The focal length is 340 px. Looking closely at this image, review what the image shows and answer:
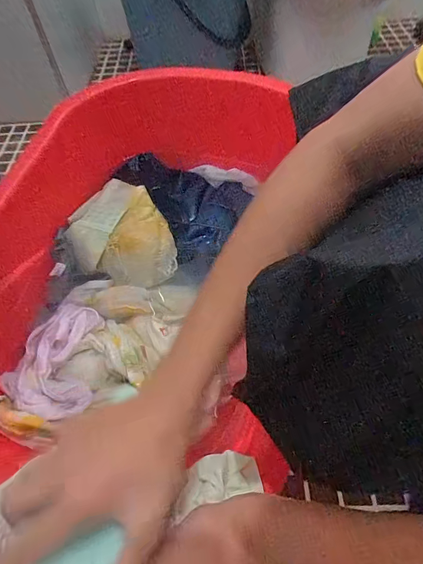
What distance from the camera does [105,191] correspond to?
2.046ft

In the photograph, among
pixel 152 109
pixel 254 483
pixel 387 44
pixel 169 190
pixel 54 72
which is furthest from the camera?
pixel 387 44

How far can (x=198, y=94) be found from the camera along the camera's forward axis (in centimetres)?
64.6

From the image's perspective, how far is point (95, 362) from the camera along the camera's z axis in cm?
44.7

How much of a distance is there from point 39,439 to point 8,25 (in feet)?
2.83

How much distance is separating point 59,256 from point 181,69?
37.9 centimetres

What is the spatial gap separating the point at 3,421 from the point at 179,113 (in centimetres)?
61.3

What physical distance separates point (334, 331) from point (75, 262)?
44.0cm

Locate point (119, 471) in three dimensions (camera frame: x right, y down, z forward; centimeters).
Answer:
(-5.6, 11.6, 20.8)

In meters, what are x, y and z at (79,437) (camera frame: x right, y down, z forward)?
(-0.087, 0.102, 0.224)

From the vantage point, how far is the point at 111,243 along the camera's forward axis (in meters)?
0.56

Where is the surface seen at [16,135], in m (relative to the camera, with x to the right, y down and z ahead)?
(-0.551, -0.414, 0.963)

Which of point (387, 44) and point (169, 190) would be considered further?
point (387, 44)

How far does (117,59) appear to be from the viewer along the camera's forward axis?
113.7 centimetres

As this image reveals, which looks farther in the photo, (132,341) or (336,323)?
(132,341)

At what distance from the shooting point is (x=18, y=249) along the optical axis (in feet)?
1.85

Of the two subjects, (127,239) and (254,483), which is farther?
(127,239)

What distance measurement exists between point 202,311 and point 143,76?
0.54 metres

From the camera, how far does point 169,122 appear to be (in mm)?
725

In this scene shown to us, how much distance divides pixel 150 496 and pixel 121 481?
20 mm

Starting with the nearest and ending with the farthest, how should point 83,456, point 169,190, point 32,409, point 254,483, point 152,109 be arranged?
point 83,456, point 254,483, point 32,409, point 169,190, point 152,109

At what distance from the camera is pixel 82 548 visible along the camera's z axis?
21.0cm

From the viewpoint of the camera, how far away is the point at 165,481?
21.2cm
